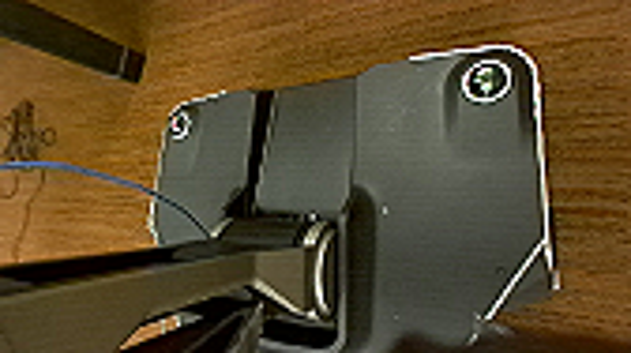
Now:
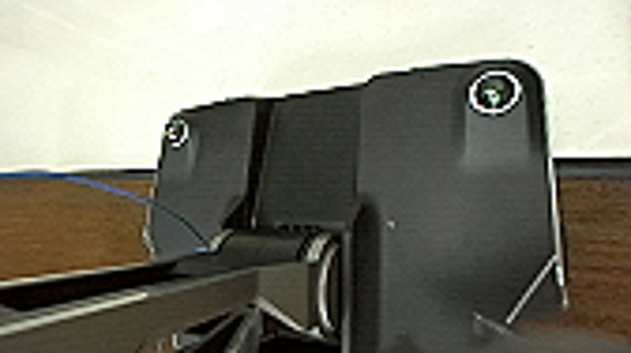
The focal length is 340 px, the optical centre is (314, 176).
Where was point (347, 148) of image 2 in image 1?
[344, 138]
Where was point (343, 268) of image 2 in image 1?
[339, 253]
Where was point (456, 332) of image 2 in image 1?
[447, 314]
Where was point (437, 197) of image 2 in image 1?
[430, 185]
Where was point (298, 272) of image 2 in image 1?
[295, 256]
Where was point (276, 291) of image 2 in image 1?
[272, 273]
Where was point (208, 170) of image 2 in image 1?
[209, 162]
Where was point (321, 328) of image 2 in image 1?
[317, 310]
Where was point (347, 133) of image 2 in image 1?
[344, 124]
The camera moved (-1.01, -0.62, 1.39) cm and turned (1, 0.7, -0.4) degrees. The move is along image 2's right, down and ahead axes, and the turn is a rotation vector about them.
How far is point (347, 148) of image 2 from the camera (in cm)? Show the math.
In image 1: (344, 138)
Lens distortion: small
With the camera's turn undone = (344, 138) rotated by (-1, -0.7, 0.4) degrees = (340, 144)
Disparity in x = 340 - 347 = -7 px, too small to triangulate
Estimated depth ≈ 52.7 cm
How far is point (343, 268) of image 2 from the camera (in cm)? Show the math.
In image 1: (339, 253)
Lens distortion: small
With the camera's turn undone = (339, 253) rotated by (-1, -0.7, 0.4) degrees = (334, 259)
Disparity in x = 334 - 343 = -9 px, too small to triangulate
Estimated depth ≈ 40.8 cm
